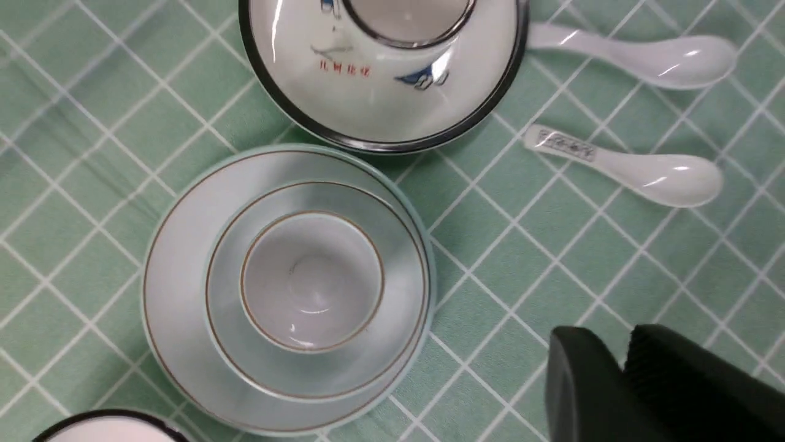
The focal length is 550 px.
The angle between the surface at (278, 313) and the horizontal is 48 degrees.
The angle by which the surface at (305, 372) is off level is 48 degrees.
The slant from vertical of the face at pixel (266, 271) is 38 degrees.
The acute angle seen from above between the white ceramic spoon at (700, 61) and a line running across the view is 7 degrees.
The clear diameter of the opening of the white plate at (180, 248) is 6.4 inches.
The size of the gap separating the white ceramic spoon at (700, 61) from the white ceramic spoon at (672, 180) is 2.0 inches.
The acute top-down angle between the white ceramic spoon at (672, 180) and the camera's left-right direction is 13 degrees.
